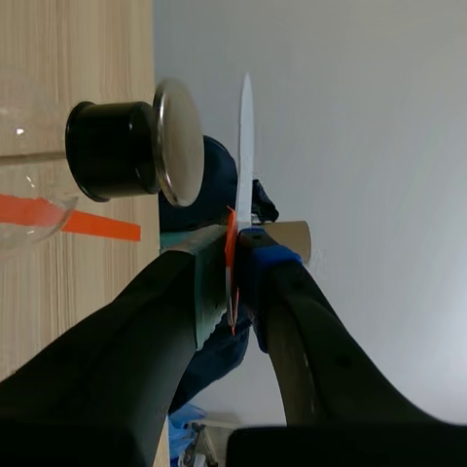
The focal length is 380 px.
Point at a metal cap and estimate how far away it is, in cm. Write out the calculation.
Location: (179, 162)
Endpoints: (176, 79), (181, 205)
Size in the image = √((181 − 176)² + (205 − 79)²) = 126 px
Physical size ≈ 4.7 cm
Depth = focal length × physical size / size in the image = 380 × 4.7 / 126 = 14.2 cm
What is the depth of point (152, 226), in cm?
49.7
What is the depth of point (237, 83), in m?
0.972
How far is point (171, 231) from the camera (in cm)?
59.0
